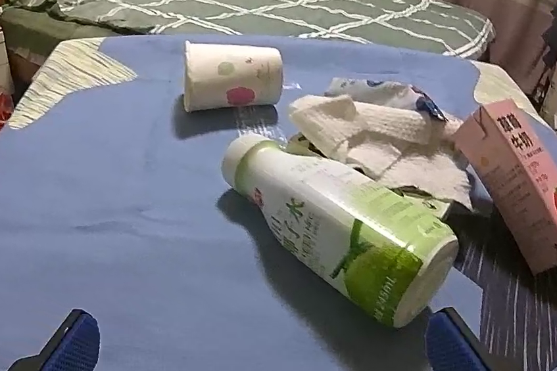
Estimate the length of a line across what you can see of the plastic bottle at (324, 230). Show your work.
Real size ≈ 5.7 cm
Edges: (301, 261), (366, 176)
Size in the image = √((366 − 301)² + (261 − 176)²) = 107 px
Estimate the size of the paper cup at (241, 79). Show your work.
Real size ≈ 8.6 cm
Edges: (183, 77), (282, 81)
Size in the image = √((282 − 183)² + (81 − 77)²) = 99 px
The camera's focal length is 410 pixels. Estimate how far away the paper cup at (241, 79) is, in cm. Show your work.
Depth = focal length × real size ÷ size in the image = 410 × 8.6 ÷ 99 = 35.6 cm
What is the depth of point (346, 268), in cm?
19.0
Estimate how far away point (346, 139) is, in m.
0.249
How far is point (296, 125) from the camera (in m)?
0.264
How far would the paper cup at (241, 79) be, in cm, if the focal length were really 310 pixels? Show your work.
Depth = focal length × real size ÷ size in the image = 310 × 8.6 ÷ 99 = 26.9 cm
